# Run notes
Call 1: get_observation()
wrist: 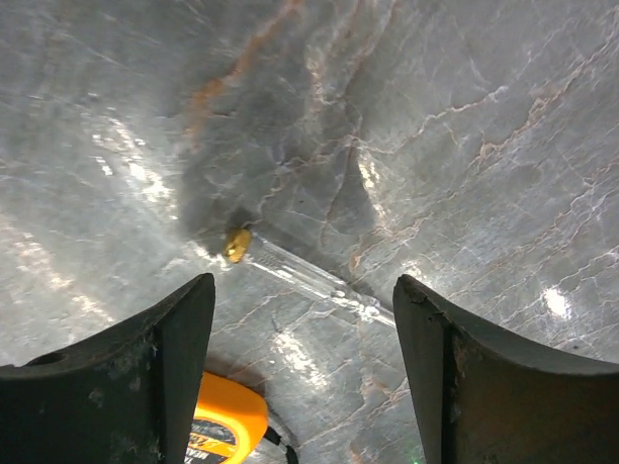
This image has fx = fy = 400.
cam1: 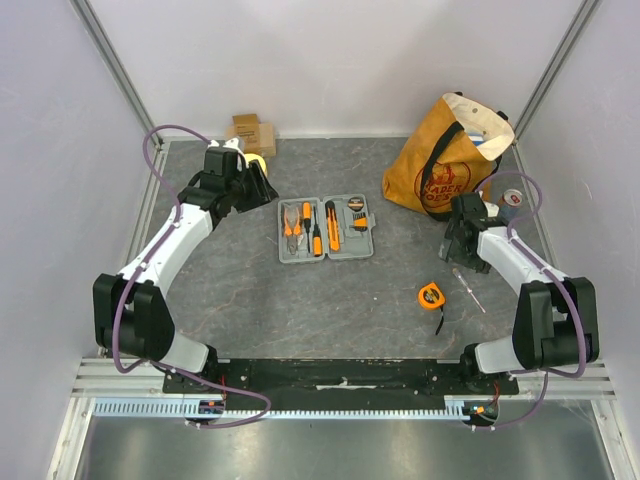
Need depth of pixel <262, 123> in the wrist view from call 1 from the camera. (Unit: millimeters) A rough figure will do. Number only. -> 139
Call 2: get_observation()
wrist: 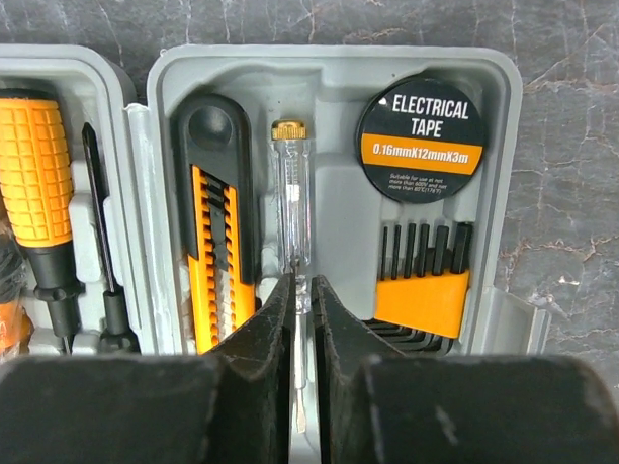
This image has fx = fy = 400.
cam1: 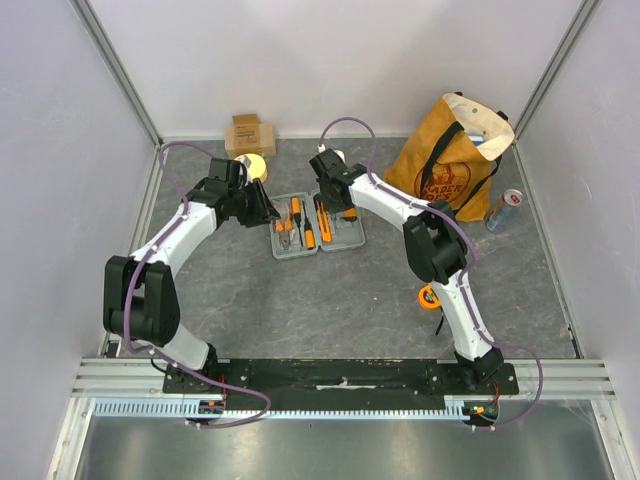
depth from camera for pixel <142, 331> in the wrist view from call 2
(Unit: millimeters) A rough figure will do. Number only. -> 161
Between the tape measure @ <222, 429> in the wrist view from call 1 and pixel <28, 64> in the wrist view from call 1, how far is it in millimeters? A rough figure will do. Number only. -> 164
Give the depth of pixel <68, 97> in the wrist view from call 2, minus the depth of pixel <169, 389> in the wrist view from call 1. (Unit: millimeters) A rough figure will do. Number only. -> 42
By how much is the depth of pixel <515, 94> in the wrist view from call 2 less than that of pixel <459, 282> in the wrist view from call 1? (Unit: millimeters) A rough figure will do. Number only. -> 50
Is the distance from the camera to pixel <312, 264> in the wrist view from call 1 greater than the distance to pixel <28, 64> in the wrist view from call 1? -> yes
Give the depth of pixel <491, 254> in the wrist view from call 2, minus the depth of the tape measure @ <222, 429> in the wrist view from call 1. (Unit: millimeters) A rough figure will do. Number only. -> -33
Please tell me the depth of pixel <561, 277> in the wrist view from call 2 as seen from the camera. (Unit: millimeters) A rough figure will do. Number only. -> 171
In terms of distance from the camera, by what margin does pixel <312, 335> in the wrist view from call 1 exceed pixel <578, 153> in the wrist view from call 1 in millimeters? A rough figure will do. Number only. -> 30
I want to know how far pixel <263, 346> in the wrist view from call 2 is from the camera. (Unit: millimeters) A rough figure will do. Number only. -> 83
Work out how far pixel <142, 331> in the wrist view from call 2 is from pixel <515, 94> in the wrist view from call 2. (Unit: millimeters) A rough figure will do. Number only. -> 166
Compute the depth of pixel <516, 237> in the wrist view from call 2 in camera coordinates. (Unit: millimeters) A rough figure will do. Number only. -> 165
